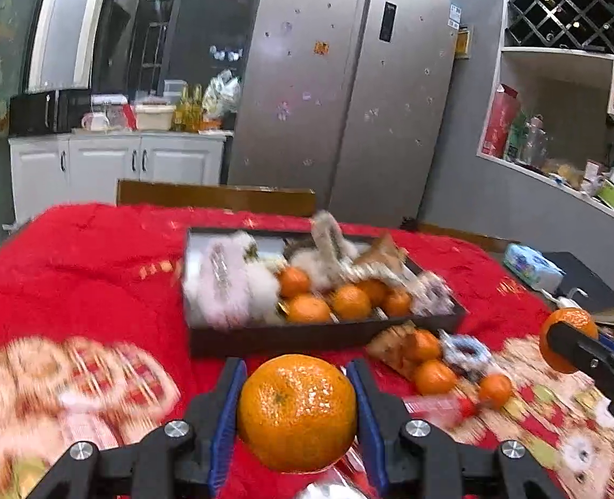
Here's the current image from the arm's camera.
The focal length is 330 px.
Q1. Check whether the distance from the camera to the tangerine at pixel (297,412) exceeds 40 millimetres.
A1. yes

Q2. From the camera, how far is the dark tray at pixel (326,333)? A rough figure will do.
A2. Roughly 297 millimetres.

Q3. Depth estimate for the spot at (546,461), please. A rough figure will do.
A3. The depth is 199 millimetres.

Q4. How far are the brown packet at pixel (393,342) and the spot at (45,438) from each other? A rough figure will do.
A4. About 307 millimetres apart.

